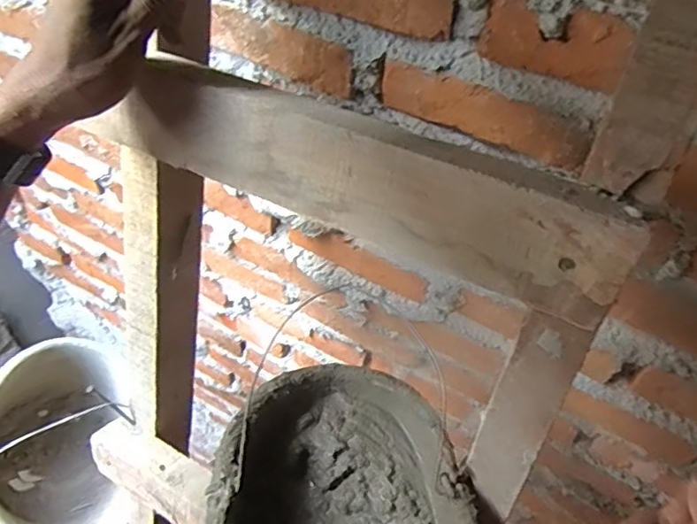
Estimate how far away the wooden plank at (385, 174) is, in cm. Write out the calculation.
Opposite edges: (127, 99), (627, 272)
Actual size ≈ 34.0 cm
Size in pixels = √((627 - 127)² + (272 - 99)²) = 529 px
Focal length ≈ 560 px
Depth = focal length · actual size / size in pixels = 560 · 34.0 / 529 = 36.0 cm
